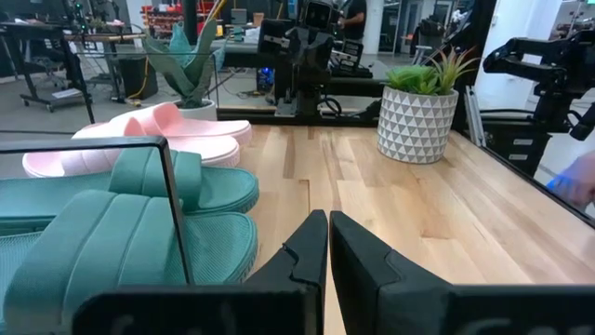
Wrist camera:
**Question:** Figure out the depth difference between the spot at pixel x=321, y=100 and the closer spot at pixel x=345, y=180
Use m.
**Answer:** 0.277 metres.

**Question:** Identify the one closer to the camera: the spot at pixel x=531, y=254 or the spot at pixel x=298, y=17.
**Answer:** The spot at pixel x=531, y=254.

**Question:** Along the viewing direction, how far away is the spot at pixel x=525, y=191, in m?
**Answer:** 0.573 metres.

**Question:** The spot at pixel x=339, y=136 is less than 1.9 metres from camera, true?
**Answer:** Yes.

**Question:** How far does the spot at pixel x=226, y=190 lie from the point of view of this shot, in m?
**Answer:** 0.345 metres.

